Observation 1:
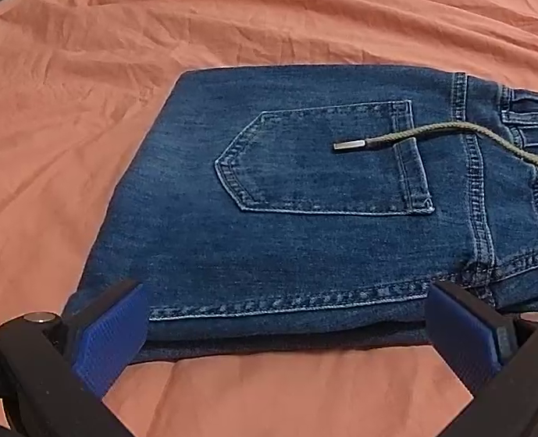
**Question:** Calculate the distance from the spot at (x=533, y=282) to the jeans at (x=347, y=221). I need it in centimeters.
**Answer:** 11.4 cm or so.

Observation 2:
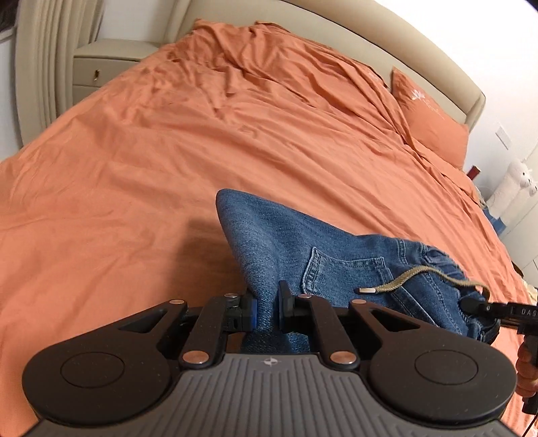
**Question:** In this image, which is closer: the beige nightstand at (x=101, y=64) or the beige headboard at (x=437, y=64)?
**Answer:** Pretty sure it's the beige nightstand.

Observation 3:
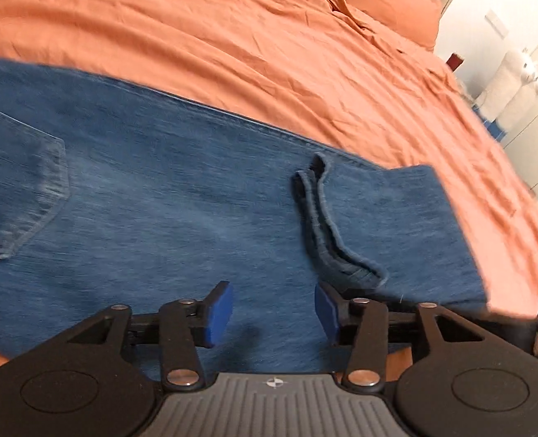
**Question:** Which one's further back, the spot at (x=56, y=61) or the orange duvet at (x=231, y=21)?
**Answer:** Looks like the orange duvet at (x=231, y=21).

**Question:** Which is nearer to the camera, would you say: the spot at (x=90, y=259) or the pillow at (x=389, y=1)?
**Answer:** The spot at (x=90, y=259), by the look of it.

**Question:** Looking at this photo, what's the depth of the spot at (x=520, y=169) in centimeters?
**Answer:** 168.8 cm or so.

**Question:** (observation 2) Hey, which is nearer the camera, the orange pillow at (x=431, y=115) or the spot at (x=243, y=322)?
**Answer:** Closer: the spot at (x=243, y=322)

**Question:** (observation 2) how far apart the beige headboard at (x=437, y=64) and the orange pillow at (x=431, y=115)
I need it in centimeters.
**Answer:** Roughly 37.8 cm.

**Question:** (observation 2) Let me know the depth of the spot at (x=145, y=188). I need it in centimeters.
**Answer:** Roughly 29.1 cm from the viewpoint.

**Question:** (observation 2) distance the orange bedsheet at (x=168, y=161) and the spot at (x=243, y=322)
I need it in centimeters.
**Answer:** roughly 30.1 cm

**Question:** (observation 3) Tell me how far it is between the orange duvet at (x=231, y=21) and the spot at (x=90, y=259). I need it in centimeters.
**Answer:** roughly 48.1 cm

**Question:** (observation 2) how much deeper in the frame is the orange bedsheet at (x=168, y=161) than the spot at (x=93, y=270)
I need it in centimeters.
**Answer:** My estimate is 13.3 cm.

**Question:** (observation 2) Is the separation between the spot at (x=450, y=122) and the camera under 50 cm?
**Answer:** No.

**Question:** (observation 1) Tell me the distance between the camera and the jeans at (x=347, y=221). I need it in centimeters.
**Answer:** Close to 33.7 cm.

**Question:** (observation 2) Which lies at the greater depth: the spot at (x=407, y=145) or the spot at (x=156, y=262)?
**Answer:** The more distant is the spot at (x=407, y=145).

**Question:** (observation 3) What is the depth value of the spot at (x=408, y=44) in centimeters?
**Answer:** Looks like 91.3 cm.

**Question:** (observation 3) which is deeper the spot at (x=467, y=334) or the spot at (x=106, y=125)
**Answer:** The spot at (x=106, y=125), by depth.

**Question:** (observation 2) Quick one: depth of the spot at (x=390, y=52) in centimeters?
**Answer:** The spot at (x=390, y=52) sits about 95.3 cm away.

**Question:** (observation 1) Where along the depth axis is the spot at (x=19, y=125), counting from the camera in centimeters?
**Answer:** Its depth is about 47.4 cm.

